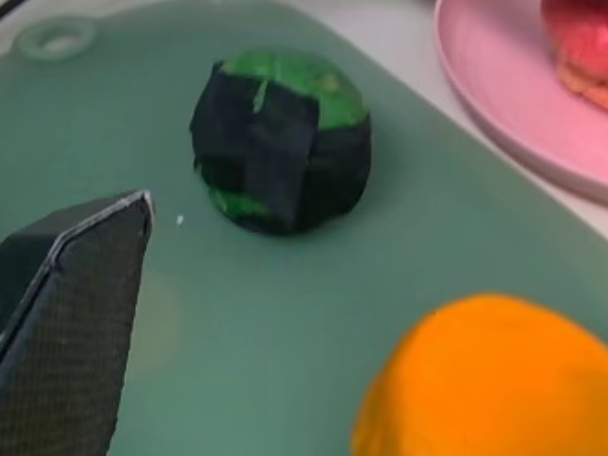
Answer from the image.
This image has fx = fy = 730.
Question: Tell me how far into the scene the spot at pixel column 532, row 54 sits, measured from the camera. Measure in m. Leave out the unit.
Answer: 0.312

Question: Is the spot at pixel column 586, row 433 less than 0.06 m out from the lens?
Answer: No.

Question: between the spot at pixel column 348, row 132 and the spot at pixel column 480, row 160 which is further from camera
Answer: spot at pixel column 480, row 160

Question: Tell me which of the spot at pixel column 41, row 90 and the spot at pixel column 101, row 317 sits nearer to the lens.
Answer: spot at pixel column 101, row 317

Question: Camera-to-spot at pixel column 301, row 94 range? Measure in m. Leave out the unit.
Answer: 0.222

